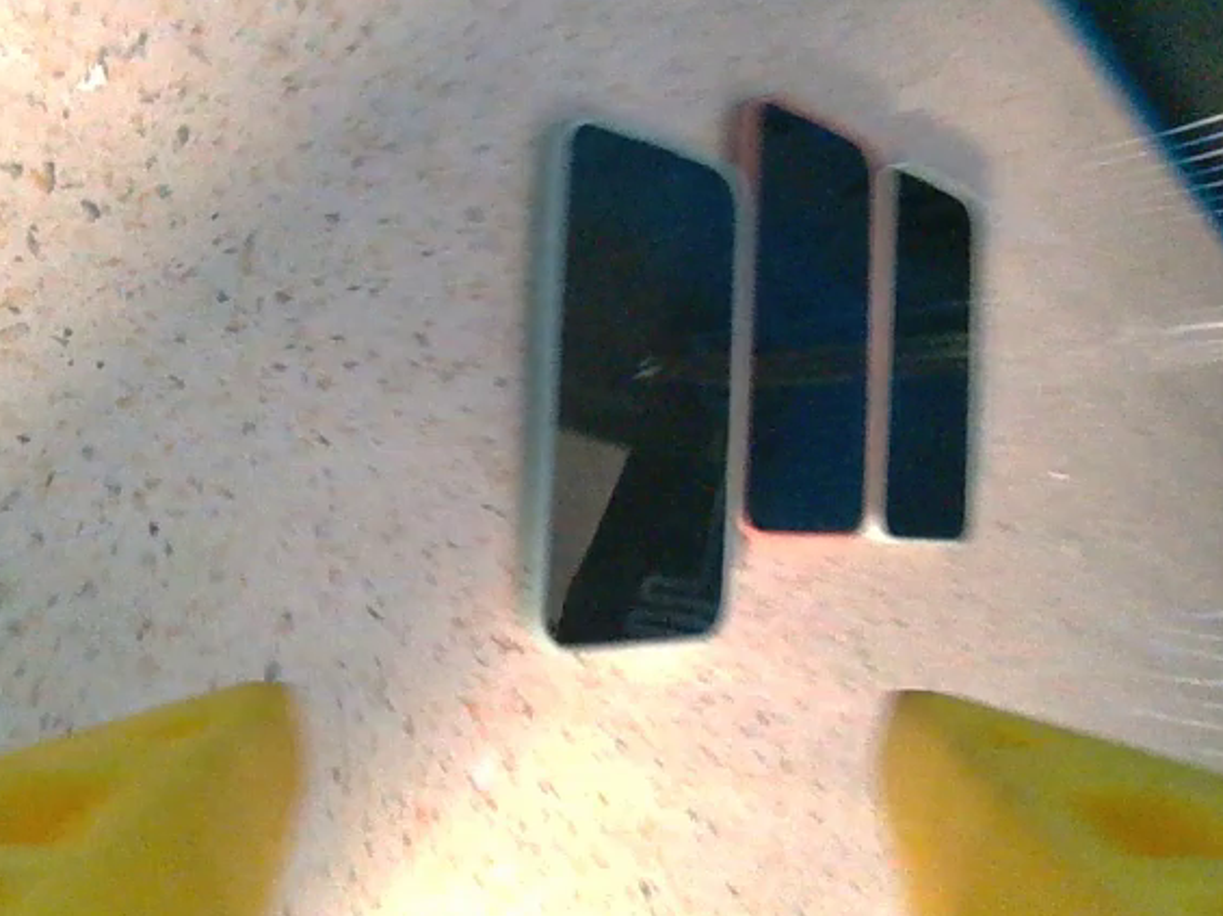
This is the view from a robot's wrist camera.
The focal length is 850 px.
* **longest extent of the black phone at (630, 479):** 14.8 cm
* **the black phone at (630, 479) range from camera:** 24.2 cm
